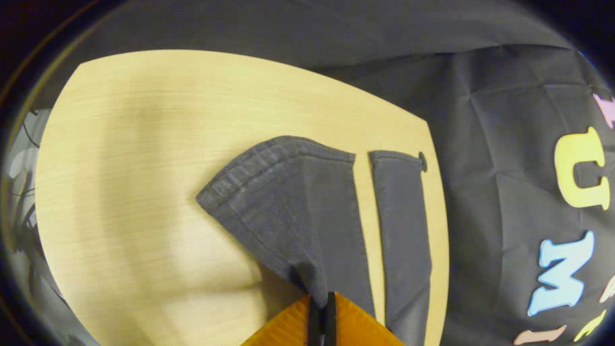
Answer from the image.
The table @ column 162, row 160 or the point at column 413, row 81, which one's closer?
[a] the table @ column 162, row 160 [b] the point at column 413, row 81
[a] the table @ column 162, row 160
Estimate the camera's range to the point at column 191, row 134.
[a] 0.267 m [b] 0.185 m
[b] 0.185 m
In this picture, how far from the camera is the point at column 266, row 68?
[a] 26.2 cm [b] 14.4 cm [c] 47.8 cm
[a] 26.2 cm
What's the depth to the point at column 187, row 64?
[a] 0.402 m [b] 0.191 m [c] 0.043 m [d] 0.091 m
[b] 0.191 m
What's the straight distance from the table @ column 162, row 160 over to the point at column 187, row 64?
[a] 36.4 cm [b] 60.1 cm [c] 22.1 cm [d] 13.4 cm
[d] 13.4 cm
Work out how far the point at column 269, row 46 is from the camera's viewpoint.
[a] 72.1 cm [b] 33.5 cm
[a] 72.1 cm
